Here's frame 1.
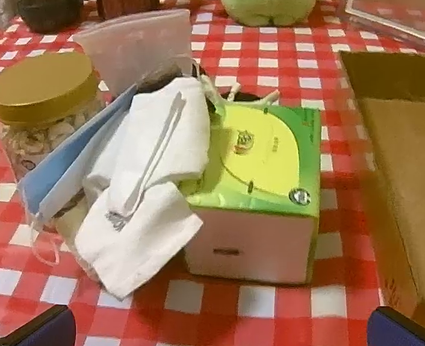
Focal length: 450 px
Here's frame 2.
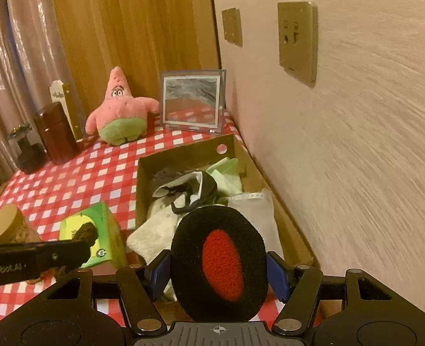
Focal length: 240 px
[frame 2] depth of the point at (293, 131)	30 centimetres
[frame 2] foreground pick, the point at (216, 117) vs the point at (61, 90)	The point at (216, 117)
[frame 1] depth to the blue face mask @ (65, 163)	33 centimetres
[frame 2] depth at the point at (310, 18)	18 centimetres
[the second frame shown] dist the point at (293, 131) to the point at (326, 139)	8 centimetres
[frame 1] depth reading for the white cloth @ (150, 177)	30 centimetres
